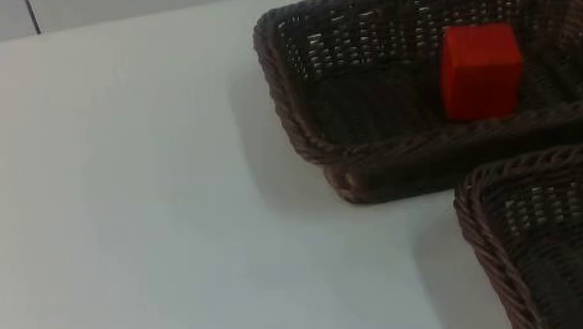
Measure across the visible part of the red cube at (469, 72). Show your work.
Actual size ≈ 5.6 cm
Opposite edges: (442, 72), (521, 72)
Apparent size = 521 - 442 = 79 px
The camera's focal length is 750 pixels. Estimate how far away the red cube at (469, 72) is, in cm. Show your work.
Distance from the camera = focal length · actual size / apparent size = 750 · 5.6 / 79 = 53.2 cm
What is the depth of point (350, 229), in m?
0.538
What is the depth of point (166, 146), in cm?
60.7
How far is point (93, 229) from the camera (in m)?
0.551
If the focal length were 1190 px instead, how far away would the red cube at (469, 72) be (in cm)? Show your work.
Distance from the camera = focal length · actual size / apparent size = 1190 · 5.6 / 79 = 84.4 cm
